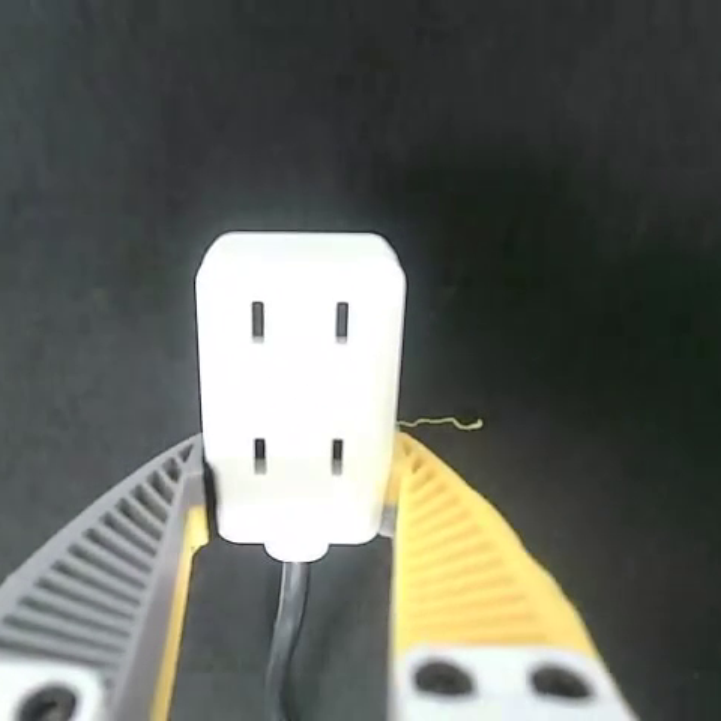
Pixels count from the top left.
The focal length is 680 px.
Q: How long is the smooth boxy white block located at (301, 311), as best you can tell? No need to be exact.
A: About 6 cm.
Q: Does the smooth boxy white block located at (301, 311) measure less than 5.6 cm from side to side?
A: Yes.
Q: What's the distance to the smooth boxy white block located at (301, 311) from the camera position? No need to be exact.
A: About 11 cm.
